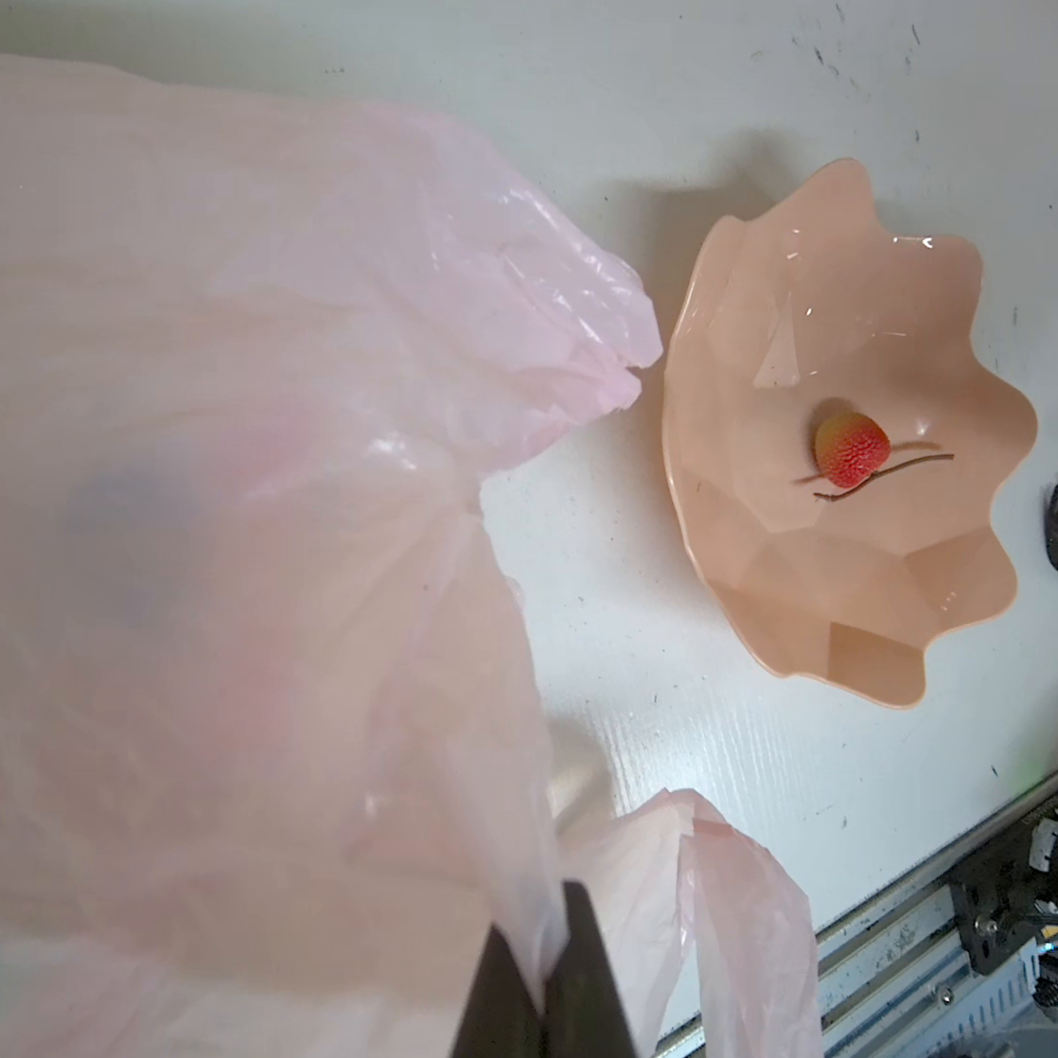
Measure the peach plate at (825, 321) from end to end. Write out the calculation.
Real size: about 23.3 cm
Endpoints: (765, 213), (925, 661)
Apparent size = sqrt((925 - 765)^2 + (661 - 213)^2) = 476 px
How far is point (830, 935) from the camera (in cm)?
37.5
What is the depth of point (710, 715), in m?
0.349
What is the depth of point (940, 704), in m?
0.420
